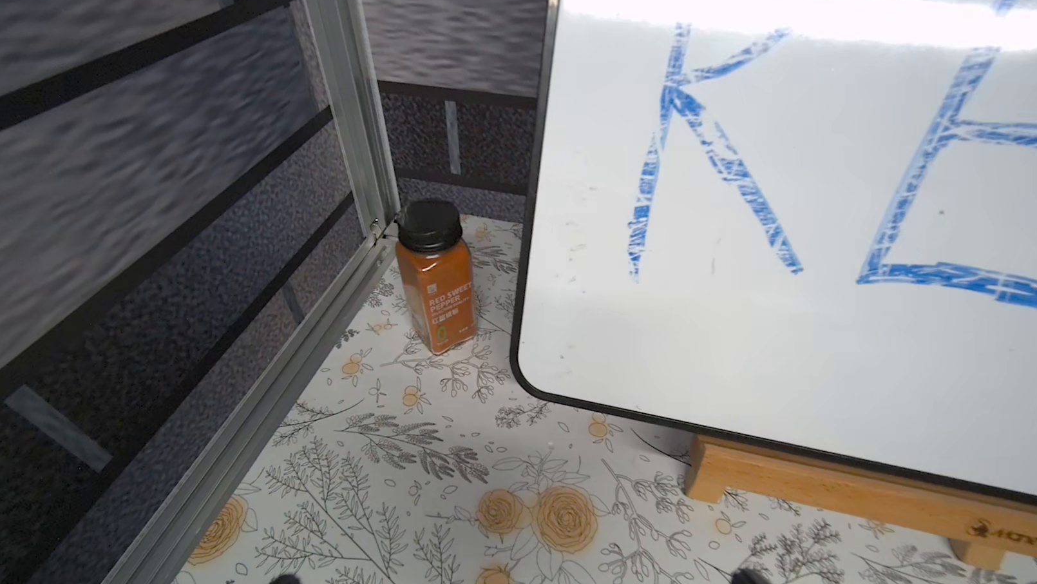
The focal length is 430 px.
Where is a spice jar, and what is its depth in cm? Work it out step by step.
Pixel: (433, 254)
Endpoints: (421, 200), (453, 345)
Size in pixels = √((453 − 421)² + (345 − 200)²) = 148 px
Actual size ≈ 10.8 cm
Distance = focal length × actual size ÷ size in pixels = 430 × 10.8 ÷ 148 = 31.4 cm
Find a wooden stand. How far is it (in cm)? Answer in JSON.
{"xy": [987, 525], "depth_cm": 21.7}
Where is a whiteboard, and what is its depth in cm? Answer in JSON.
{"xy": [824, 227], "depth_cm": 20.4}
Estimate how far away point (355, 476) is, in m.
0.288
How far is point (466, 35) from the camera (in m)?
0.388
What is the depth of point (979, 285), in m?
0.200
